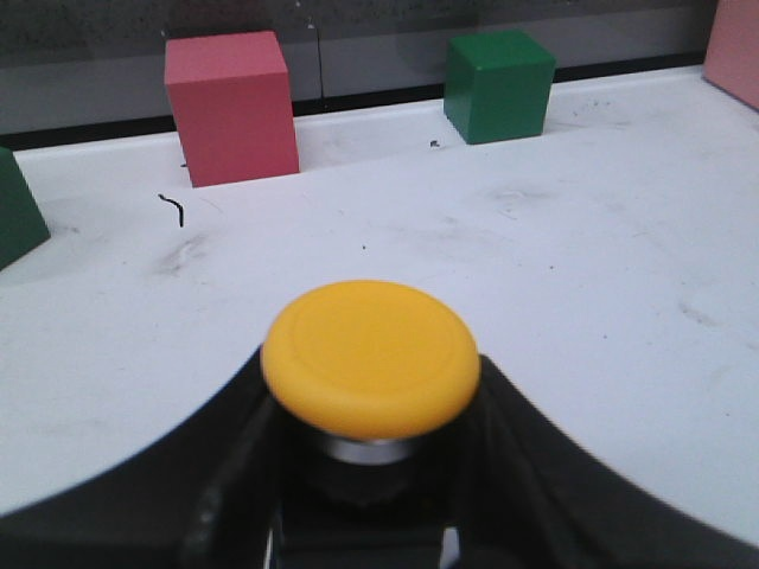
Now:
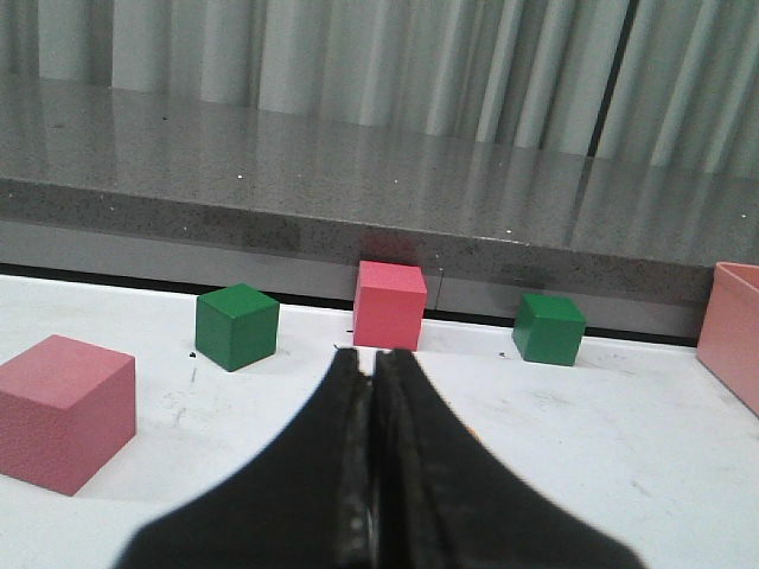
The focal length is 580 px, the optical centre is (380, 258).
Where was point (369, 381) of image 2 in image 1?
on the gripper
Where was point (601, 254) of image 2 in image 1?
out of view
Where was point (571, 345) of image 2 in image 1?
[535, 103]
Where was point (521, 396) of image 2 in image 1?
[475, 204]
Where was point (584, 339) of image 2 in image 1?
[552, 89]
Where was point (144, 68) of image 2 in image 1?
out of view
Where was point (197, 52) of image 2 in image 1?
out of view
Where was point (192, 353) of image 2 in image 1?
out of view
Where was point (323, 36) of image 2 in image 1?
out of view
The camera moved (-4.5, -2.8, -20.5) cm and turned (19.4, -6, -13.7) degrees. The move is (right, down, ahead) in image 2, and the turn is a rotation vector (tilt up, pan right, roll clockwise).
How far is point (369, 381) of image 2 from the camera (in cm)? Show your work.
Same point in image 1: it moves with the camera, so can't triangulate
Depth by eye ≈ 11.1 cm
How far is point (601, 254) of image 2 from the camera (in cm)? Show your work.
Same point in image 1: out of view, so can't triangulate
Depth by eye ≈ 58.0 cm
